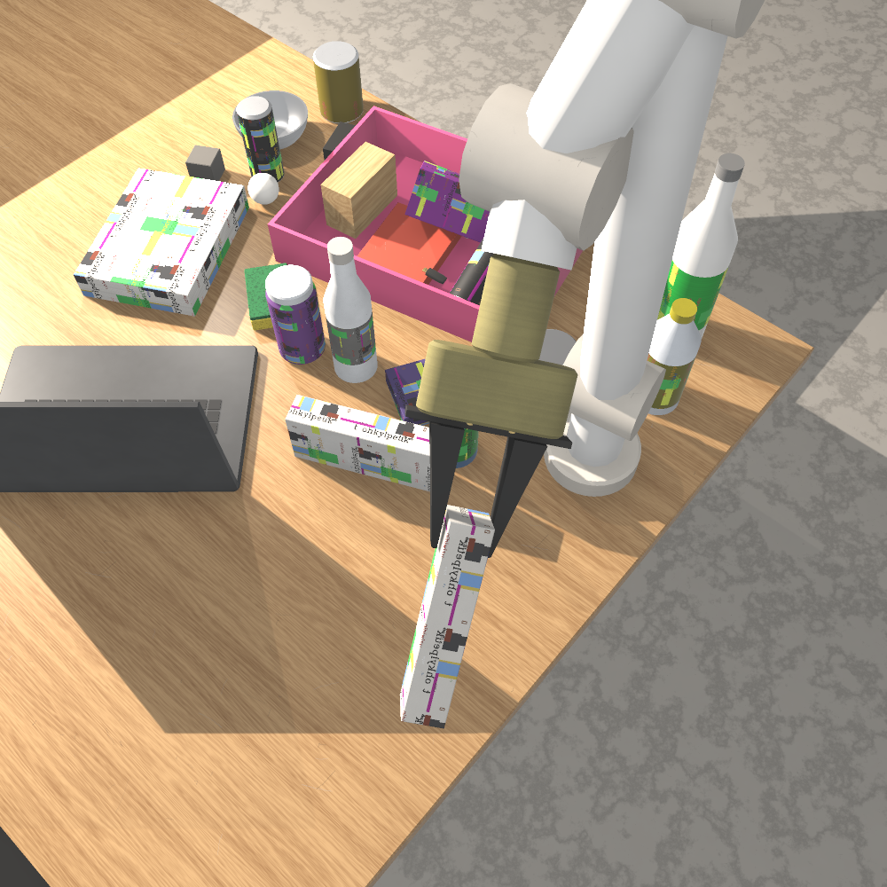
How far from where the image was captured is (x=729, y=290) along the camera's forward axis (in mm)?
2525

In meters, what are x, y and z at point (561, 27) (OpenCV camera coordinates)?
(0.410, -1.450, 3.182)

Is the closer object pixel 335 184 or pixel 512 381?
pixel 512 381

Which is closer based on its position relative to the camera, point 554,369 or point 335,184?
point 554,369

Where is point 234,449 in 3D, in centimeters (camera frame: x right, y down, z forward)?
(-27.0, 0.7, 118.0)

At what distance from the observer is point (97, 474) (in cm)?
111.0

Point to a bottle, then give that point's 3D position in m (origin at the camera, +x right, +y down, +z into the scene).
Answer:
(705,245), at (0.321, -0.243, 1.117)

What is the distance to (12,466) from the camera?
1.09m

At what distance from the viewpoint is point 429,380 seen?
70.2cm

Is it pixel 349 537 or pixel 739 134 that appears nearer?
pixel 349 537

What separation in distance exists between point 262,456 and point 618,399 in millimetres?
470

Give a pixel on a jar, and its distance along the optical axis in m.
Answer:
(295,314), 1.174 m

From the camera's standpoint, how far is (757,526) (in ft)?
6.99

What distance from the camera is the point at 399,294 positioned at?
4.222 feet

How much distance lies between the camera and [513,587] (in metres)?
1.09

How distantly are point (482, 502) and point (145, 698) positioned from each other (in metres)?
0.46

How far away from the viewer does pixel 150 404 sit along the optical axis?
0.97 m

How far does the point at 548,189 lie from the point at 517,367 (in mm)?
134

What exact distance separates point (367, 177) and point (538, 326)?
2.457 ft
